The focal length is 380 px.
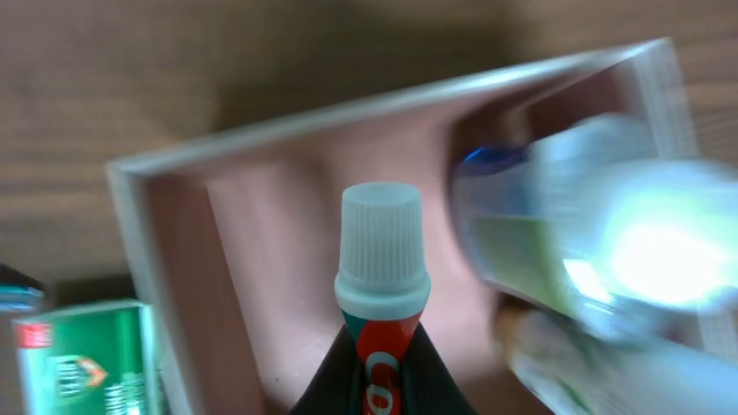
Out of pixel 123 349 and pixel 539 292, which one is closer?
pixel 539 292

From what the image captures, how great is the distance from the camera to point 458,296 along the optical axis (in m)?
0.224

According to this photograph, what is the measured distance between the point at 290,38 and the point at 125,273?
0.512ft

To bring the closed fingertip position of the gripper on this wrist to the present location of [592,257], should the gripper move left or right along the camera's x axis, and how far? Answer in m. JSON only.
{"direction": "right", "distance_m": 0.072}

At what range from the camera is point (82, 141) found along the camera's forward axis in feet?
0.636

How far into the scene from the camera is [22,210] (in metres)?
0.190

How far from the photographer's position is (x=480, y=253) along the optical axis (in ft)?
0.638

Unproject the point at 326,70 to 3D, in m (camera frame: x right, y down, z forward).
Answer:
(-0.025, -0.078, 0.212)

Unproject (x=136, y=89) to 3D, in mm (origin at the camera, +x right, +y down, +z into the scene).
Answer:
(-125, -63, 197)

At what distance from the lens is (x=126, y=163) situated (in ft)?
0.646

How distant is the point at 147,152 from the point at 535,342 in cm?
22.1

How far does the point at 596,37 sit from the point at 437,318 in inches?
8.06

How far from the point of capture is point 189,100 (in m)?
0.202

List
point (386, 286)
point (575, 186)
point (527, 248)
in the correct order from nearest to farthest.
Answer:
point (386, 286) < point (575, 186) < point (527, 248)

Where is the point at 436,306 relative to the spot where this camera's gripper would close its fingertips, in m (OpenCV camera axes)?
(0.039, 0.024, 0.127)

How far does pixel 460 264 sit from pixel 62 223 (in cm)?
21.8

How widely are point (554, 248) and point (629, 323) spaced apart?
3.5cm

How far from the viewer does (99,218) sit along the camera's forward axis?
0.195m

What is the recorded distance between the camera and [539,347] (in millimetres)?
177

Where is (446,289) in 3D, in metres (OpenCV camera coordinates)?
(0.045, 0.048, 0.223)

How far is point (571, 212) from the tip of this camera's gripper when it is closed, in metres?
0.079

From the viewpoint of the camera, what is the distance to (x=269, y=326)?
20.8cm

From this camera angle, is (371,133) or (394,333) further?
(371,133)

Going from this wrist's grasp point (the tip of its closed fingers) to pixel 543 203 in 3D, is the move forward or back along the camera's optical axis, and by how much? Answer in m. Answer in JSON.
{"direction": "forward", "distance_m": 0.033}

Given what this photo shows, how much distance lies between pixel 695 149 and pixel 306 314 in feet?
0.908

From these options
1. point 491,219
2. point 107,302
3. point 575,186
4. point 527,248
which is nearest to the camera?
point 575,186

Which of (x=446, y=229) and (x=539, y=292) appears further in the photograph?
(x=446, y=229)
